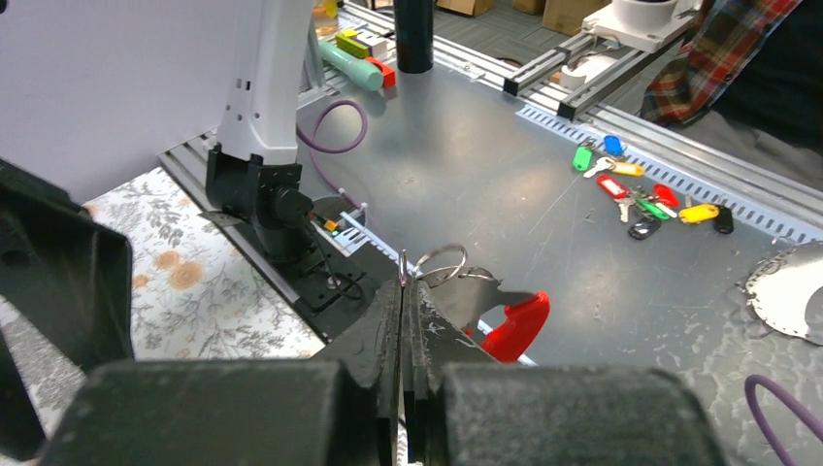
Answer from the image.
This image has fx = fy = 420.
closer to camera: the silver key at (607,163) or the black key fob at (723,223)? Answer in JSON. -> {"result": "black key fob"}
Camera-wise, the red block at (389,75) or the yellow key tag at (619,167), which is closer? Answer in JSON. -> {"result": "yellow key tag"}
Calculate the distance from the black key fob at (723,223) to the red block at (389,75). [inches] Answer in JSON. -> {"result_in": 21.7}
